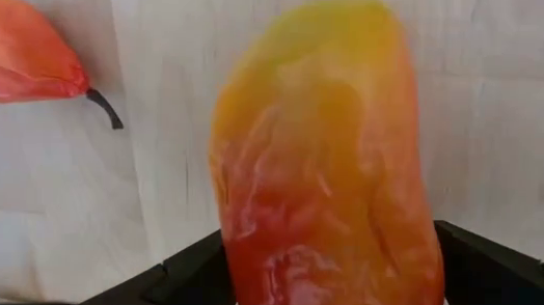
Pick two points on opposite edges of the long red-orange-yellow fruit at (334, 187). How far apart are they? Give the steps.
Physical span ~ 4.8 cm
Edges: (218, 205), (420, 174)
Apparent span = sqrt((420 - 218)**2 + (205 - 174)**2) = 204 px
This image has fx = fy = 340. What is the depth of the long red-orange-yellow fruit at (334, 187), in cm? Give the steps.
Distance from the camera = focal length * physical span / apparent span = 340 * 4.8 / 204 = 8.0 cm
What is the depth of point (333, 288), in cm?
7.6
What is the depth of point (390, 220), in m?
0.074
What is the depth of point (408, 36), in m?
0.098
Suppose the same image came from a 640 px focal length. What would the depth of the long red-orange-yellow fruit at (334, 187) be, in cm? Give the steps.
Distance from the camera = focal length * physical span / apparent span = 640 * 4.8 / 204 = 15.1 cm
